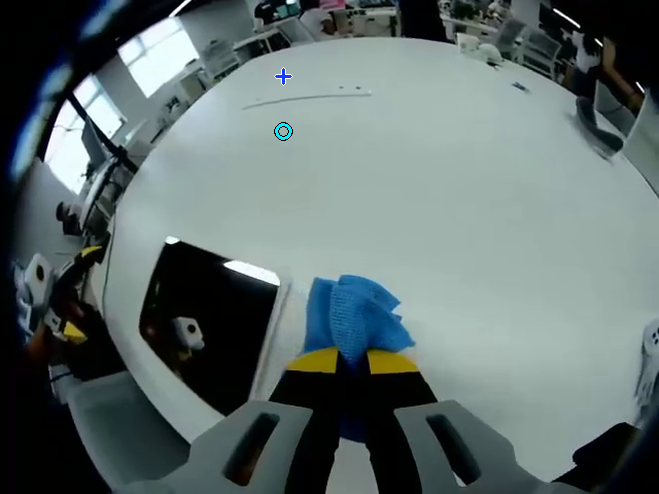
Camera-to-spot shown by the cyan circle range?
295 millimeters
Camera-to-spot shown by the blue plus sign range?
430 millimeters
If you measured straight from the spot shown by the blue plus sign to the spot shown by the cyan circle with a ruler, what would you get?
322 millimeters
